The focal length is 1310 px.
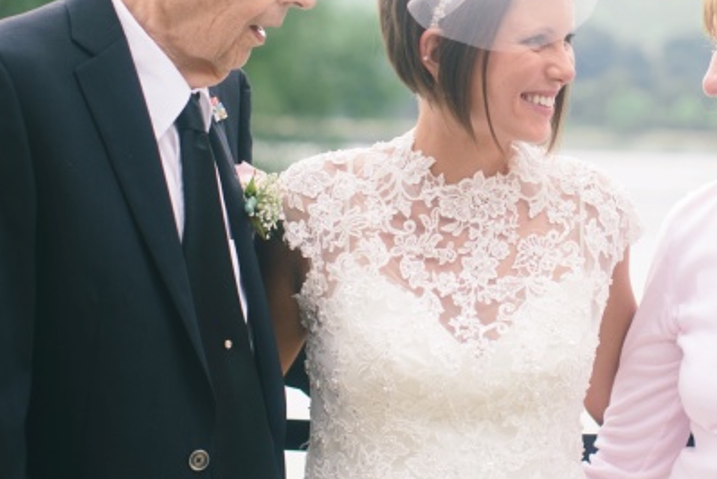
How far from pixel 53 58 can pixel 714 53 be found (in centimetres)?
118

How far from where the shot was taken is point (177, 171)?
2056 mm

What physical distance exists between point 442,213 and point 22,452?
93 cm

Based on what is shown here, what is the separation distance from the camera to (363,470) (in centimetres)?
235

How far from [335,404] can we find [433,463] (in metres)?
0.21

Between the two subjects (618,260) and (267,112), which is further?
(267,112)

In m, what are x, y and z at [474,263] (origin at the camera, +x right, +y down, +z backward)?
(0.21, 0.04, -2.42)

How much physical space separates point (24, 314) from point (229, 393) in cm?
35

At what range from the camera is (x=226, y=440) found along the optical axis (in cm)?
205

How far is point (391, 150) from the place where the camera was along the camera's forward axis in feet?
8.39

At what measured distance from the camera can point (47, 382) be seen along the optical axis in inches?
76.3

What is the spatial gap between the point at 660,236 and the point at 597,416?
0.42 metres

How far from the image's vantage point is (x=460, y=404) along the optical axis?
2.32 m

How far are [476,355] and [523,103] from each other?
18.3 inches

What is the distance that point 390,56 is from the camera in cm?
257

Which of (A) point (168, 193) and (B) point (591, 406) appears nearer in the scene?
(A) point (168, 193)

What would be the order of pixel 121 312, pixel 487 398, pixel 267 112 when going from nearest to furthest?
1. pixel 121 312
2. pixel 487 398
3. pixel 267 112

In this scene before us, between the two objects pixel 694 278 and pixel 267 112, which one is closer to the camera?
pixel 694 278

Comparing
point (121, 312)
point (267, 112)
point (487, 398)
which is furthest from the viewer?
point (267, 112)

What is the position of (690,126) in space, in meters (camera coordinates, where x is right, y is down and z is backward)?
(2.07, -0.70, -8.09)

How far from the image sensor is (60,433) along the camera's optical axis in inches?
76.9

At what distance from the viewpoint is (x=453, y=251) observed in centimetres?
243

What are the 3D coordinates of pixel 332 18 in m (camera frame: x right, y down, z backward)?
(-0.38, -3.18, -18.84)
